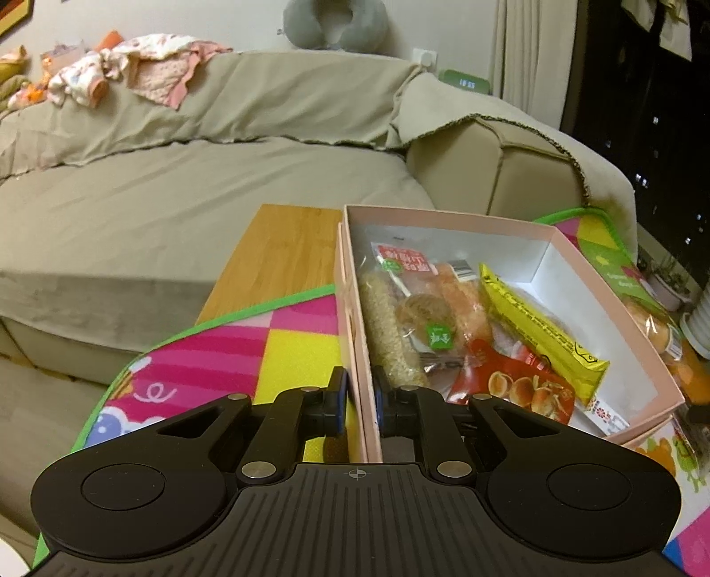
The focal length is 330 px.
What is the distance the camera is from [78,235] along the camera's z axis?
430mm

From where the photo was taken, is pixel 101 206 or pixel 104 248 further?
pixel 101 206

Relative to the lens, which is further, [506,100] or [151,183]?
[506,100]

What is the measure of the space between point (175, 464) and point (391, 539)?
46 millimetres

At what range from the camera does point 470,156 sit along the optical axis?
0.419 meters

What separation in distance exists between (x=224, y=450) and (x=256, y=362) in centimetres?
12.9

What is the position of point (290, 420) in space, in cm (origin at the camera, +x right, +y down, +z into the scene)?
(-1.7, 3.2, 7.9)

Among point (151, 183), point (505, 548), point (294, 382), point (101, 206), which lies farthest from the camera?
point (151, 183)

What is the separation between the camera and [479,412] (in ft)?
0.265

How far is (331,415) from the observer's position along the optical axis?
95mm

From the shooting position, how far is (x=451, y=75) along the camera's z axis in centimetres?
75.6

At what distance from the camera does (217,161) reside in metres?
0.644

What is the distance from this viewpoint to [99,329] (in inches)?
17.92

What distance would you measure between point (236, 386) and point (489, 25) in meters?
1.274

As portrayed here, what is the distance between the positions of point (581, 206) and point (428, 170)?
0.317 meters

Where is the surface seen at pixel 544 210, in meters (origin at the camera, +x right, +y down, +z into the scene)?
(0.244, -0.107, 0.372)

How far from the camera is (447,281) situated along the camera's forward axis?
0.223 metres

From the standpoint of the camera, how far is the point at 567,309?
233mm

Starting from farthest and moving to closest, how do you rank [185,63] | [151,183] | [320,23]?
[320,23] > [185,63] > [151,183]

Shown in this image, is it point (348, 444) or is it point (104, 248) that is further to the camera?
point (104, 248)

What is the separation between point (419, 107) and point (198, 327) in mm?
618

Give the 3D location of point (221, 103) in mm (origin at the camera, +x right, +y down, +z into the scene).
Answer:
(-375, -526, 759)

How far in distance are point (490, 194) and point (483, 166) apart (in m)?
0.044
